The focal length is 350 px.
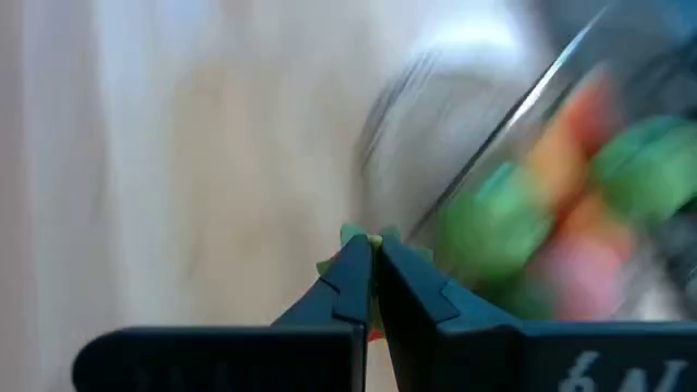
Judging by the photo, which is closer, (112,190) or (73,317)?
(73,317)

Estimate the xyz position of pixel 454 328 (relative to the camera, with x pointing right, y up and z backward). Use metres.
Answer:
(0.017, -0.021, -0.056)

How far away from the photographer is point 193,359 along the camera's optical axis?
35mm

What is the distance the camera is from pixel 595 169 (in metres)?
0.335

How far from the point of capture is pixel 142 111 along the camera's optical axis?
0.242 metres

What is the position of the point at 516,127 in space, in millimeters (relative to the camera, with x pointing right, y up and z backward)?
(190, 76, -394)

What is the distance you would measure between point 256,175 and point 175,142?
0.194 feet

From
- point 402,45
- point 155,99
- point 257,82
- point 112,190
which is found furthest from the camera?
point 402,45

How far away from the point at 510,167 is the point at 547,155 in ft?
0.161

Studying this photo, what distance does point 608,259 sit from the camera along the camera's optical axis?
0.274m

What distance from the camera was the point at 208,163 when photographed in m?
0.249

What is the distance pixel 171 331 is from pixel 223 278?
0.680 ft

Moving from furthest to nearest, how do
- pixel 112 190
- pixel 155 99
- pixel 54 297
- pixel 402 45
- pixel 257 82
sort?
pixel 402 45
pixel 257 82
pixel 155 99
pixel 112 190
pixel 54 297

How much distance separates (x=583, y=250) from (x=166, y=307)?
0.301m

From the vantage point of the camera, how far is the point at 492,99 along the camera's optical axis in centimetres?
39.7

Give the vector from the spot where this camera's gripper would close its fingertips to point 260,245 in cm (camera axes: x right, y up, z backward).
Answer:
(-7.0, -1.6, -13.7)

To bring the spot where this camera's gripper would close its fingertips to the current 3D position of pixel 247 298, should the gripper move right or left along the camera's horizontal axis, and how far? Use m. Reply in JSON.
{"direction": "left", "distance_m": 0.076}

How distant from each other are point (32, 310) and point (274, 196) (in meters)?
0.150

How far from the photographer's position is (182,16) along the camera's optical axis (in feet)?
0.917

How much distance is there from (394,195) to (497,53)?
0.259 m

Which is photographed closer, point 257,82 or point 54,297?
point 54,297

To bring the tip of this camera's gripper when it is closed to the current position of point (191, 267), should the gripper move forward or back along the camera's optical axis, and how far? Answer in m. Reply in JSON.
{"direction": "forward", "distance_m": 0.114}

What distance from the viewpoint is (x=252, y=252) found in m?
0.242

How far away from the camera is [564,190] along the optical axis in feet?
0.971

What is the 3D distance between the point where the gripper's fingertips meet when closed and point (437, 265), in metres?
0.201

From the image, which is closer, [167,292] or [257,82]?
[167,292]

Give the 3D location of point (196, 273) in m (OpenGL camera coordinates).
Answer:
(-0.095, -0.049, -0.224)
